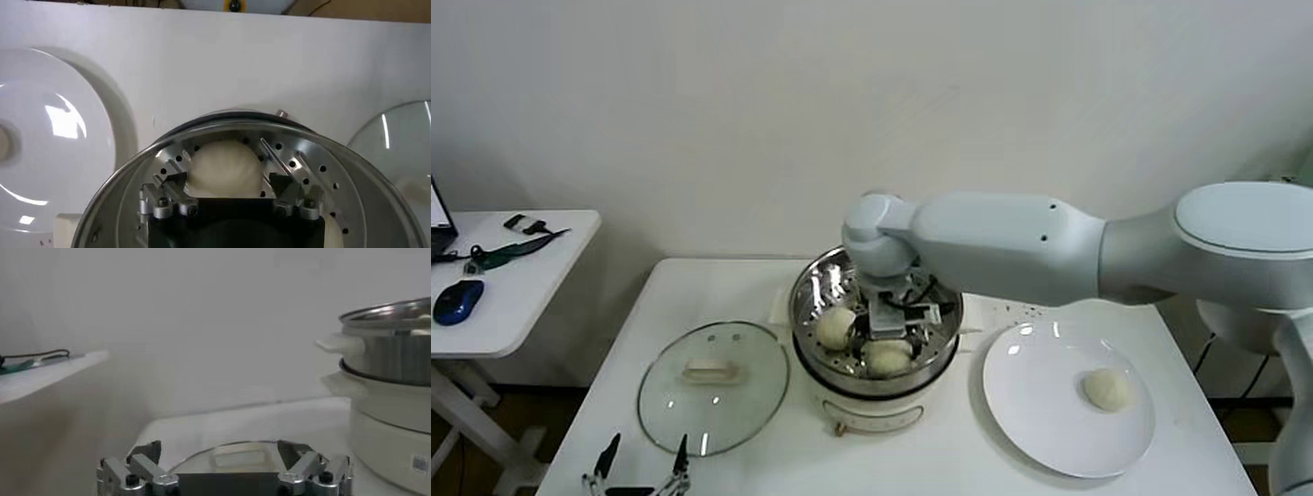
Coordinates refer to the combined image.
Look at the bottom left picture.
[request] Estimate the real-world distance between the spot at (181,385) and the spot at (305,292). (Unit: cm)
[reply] 38.0
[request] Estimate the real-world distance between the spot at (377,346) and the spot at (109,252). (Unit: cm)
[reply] 61.9
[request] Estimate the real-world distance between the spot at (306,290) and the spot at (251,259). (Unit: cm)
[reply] 14.7
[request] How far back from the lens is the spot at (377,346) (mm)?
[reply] 358
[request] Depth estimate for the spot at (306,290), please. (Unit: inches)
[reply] 27.3
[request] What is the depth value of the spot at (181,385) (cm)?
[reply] 76.2
